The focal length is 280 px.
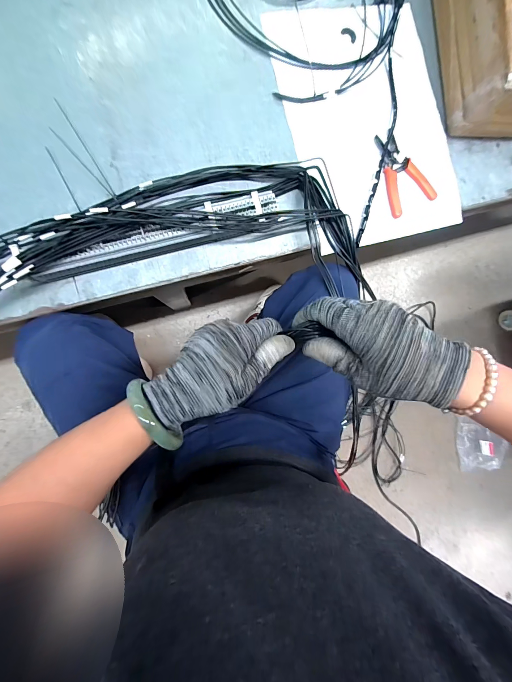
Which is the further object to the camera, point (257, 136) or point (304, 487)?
point (257, 136)

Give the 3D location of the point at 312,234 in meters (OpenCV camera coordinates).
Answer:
(0.093, -0.174, 0.463)

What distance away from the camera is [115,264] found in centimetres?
43.0

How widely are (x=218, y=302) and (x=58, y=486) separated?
72.7cm

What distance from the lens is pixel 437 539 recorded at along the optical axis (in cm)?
105.0

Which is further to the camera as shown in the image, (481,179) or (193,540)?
(481,179)

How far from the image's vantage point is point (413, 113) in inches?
20.78

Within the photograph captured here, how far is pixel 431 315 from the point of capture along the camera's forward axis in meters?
1.03

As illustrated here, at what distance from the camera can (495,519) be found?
967 millimetres

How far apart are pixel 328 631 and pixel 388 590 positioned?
0.144ft

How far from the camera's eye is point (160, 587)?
0.17 m

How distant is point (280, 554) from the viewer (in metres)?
0.19

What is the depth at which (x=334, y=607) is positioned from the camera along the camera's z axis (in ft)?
0.52

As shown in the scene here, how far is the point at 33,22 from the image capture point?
436mm

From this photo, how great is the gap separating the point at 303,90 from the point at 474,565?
5.024 ft

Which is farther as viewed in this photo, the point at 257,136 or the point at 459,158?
the point at 459,158

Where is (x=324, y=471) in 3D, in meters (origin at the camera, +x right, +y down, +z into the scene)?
(0.100, 0.190, 0.412)

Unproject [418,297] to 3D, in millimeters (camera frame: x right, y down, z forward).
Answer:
(597, -158, 1035)

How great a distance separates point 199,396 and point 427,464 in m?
1.11

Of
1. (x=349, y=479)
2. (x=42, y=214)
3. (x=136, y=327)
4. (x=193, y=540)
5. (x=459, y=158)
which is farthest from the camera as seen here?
(x=349, y=479)

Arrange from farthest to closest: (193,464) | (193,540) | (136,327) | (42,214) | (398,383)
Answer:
(136,327) → (42,214) → (193,464) → (398,383) → (193,540)

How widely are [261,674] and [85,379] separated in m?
0.37

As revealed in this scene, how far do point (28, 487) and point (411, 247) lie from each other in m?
1.19
